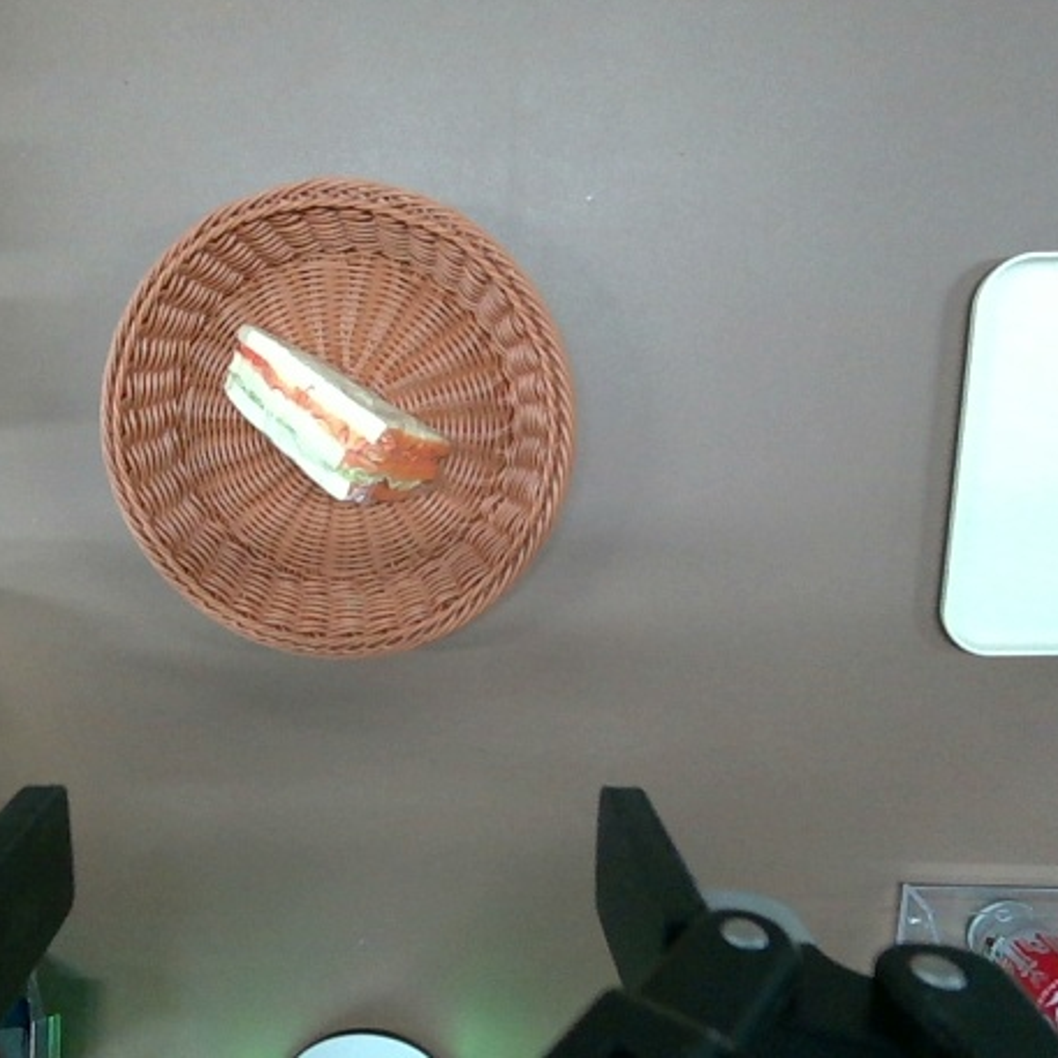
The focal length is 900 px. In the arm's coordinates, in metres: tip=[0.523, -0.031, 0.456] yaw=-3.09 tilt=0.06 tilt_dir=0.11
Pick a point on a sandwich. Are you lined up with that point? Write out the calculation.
Sandwich: at (329, 417)
Going straight down, the gripper lands at: (426, 480)
Offset right in the image ≈ -0.050 m
Offset up in the image ≈ 0.049 m
Image right, in the arm's axes = (cos(yaw), sin(yaw)) = (cos(-3.09), sin(-3.09)) = (-0.999, -0.052)
Image up, in the arm's axes = (-sin(yaw), cos(yaw)) = (0.052, -0.999)
Move = offset right × image right + offset up × image up = -0.050 × (-0.999, -0.052) + 0.049 × (0.052, -0.999) = (0.052, -0.046) m
New position = tip + move = (0.523, -0.031) + (0.052, -0.046) = (0.575, -0.077) m
Distance to move = √(0.052² + (-0.046)²) = 0.069 m
Lined up (within 0.02 m)? 0.069 ≥ 0.02, so no
